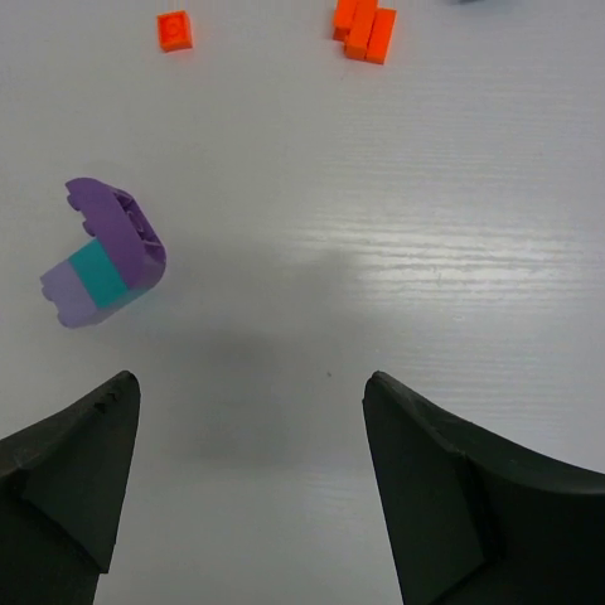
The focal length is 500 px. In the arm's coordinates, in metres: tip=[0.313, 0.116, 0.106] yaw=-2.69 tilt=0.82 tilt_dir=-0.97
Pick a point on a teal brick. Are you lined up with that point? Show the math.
Teal brick: pixel (101, 277)
Spot straight below the gripper: (288, 340)
Error right in the image: about -0.091 m
Error up in the image: about 0.034 m
Image right, in the arm's axes = (cos(yaw), sin(yaw)) = (cos(-2.69), sin(-2.69)) = (-0.900, -0.436)
Image up, in the arm's axes = (-sin(yaw), cos(yaw)) = (0.436, -0.900)
Move = error right * image right + error up * image up = -0.091 * (-0.900, -0.436) + 0.034 * (0.436, -0.900) = (0.097, 0.009) m
Goal = tip + move = (0.313, 0.116) + (0.097, 0.009) = (0.410, 0.125) m
Length of the move = sqrt(0.097^2 + 0.009^2) = 0.097 m
Lined up (within 0.02 m)? 0.097 >= 0.02, so no
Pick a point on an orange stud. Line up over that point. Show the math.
Orange stud: pixel (173, 24)
Spot straight below the gripper: (288, 340)
Error right in the image: about -0.058 m
Error up in the image: about 0.166 m
Image right, in the arm's axes = (cos(yaw), sin(yaw)) = (cos(-2.69), sin(-2.69)) = (-0.900, -0.436)
Image up, in the arm's axes = (-sin(yaw), cos(yaw)) = (0.436, -0.900)
Move = error right * image right + error up * image up = -0.058 * (-0.900, -0.436) + 0.166 * (0.436, -0.900) = (0.125, -0.124) m
Goal = tip + move = (0.313, 0.116) + (0.125, -0.124) = (0.438, -0.008) m
Length of the move = sqrt(0.125^2 + (-0.124)^2) = 0.176 m
Lined up before the move (within 0.02 m)? 0.176 >= 0.02, so no
